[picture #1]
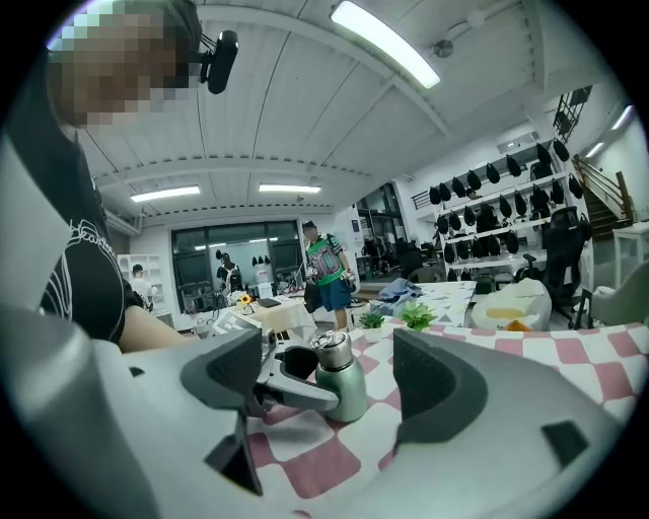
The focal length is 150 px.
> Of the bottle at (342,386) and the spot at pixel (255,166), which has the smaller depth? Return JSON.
{"estimate": "bottle at (342,386)"}
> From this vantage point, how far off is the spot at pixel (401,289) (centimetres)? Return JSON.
{"estimate_cm": 110}
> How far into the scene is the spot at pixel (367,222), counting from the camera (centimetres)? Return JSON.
{"estimate_cm": 539}
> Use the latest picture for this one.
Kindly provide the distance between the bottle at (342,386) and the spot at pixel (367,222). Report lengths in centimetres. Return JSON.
{"estimate_cm": 564}
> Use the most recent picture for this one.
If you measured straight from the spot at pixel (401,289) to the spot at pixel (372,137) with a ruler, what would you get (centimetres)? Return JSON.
{"estimate_cm": 239}
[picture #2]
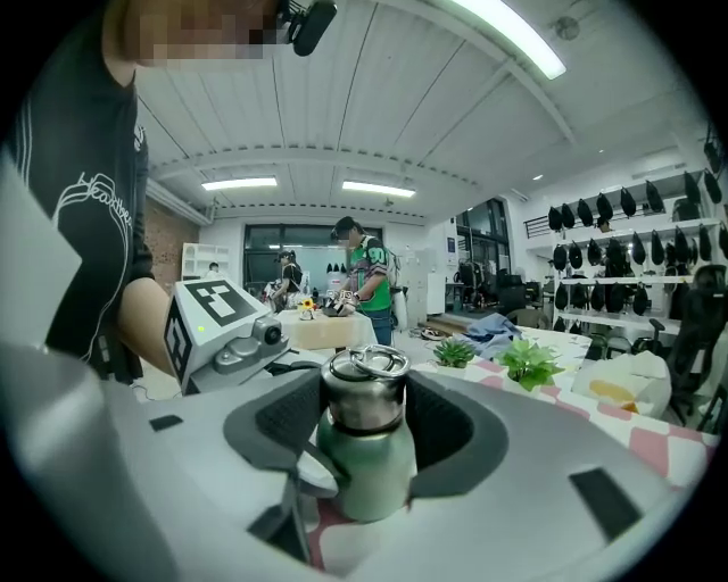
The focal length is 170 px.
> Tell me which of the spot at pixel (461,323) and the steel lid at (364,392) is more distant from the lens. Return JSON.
{"estimate": "spot at pixel (461,323)"}
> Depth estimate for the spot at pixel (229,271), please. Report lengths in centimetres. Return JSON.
{"estimate_cm": 335}
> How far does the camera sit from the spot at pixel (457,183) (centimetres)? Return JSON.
{"estimate_cm": 255}
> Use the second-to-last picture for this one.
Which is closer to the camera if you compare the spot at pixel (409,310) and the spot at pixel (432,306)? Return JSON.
{"estimate": "spot at pixel (409,310)"}
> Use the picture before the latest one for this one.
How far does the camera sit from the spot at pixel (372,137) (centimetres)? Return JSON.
{"estimate_cm": 204}
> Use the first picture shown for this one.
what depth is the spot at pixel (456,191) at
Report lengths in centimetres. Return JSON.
{"estimate_cm": 153}
